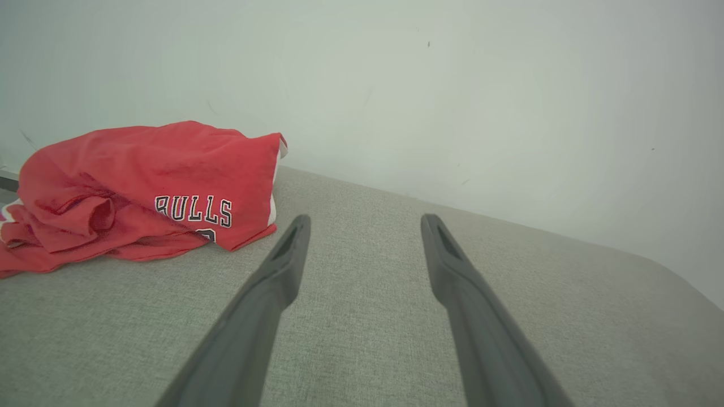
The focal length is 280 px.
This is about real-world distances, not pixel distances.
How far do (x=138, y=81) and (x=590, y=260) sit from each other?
918mm

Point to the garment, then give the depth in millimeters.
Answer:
(141, 191), 223 millimeters

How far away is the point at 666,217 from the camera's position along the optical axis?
26.04 inches

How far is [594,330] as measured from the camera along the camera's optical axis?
298 millimetres

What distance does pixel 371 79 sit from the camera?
0.533 m

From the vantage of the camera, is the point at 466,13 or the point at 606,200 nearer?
the point at 466,13

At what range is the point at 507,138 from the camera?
58.3 centimetres

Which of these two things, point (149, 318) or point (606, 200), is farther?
point (606, 200)

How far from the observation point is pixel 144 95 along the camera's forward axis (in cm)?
54.9

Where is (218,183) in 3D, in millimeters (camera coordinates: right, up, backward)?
(-128, 28, -242)

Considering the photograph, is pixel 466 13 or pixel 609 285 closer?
pixel 609 285

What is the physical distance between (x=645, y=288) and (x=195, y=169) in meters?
0.652

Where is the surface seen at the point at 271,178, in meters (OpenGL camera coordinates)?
(-0.087, 0.035, -0.262)

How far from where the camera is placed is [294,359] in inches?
7.86

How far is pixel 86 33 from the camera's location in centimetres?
49.2

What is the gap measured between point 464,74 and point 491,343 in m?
0.579

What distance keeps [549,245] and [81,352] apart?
1.918 feet

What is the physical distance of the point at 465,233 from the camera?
1.343 feet
